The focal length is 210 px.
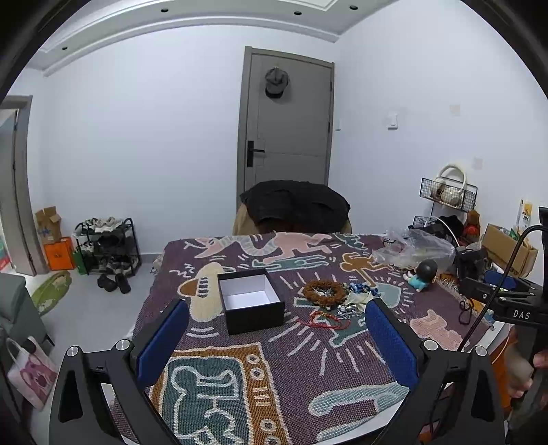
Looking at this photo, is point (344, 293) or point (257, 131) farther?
point (257, 131)

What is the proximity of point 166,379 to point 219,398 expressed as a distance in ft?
0.279

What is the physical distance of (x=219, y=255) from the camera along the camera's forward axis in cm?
61.2

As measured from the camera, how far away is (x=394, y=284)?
1.629ft

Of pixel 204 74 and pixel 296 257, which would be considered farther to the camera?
pixel 204 74

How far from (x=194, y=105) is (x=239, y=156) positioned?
632mm

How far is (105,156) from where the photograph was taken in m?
1.349

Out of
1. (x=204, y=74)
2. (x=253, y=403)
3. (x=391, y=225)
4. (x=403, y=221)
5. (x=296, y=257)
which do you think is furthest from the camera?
(x=204, y=74)

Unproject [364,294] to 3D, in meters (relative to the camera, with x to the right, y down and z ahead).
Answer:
(0.196, 0.124, 0.427)

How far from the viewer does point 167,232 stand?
1.810 m

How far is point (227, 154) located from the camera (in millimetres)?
1696

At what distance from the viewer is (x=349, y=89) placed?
1418 millimetres

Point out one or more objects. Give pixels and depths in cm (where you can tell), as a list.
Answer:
- open black box [250,299]: 43.3 cm
- brown bead bracelet [323,292]
- red cord bracelet [323,320]

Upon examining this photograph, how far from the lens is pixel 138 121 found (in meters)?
1.341

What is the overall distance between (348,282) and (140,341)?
20.18 inches

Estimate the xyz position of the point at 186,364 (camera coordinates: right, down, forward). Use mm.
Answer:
(-138, 197, 264)

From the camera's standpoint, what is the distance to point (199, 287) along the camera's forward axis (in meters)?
0.458

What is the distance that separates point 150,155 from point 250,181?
95.0cm
